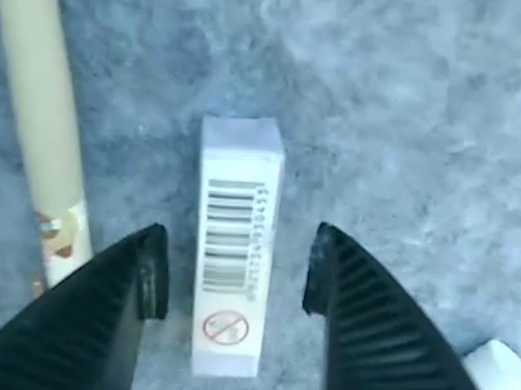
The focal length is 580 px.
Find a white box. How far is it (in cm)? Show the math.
Pixel: (241, 180)
Opposite edges: (197, 245), (273, 248)
Apparent span = √((273 − 197)² + (248 − 245)²) = 76 px
Real span ≈ 1.5 cm
Distance from the camera = focal length × real span ÷ apparent span = 580 × 1.5 ÷ 76 = 11.4 cm
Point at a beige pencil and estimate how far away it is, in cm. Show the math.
Pixel: (34, 80)
Opposite edges: (7, 64), (67, 55)
Apparent span = √((67 − 7)² + (64 − 55)²) = 61 px
Real span ≈ 1.1 cm
Distance from the camera = focal length × real span ÷ apparent span = 580 × 1.1 ÷ 61 = 10.5 cm
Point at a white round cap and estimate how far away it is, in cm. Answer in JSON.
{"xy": [506, 382], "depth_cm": 14.2}
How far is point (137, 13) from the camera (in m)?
0.112
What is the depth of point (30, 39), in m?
0.108
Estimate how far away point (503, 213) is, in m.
0.133
